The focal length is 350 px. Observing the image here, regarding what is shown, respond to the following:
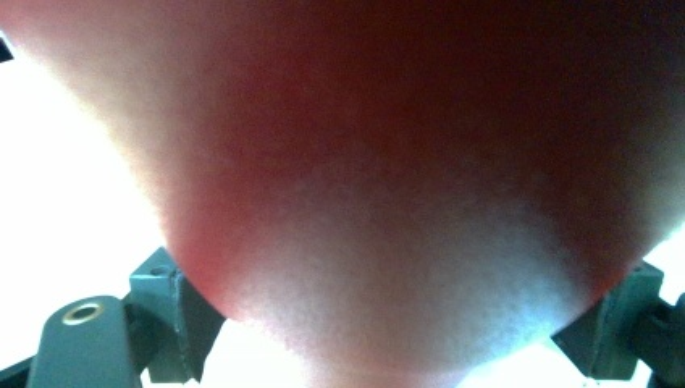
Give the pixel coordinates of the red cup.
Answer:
(388, 160)

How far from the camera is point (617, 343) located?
0.225 feet

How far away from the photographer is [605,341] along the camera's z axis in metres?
0.068
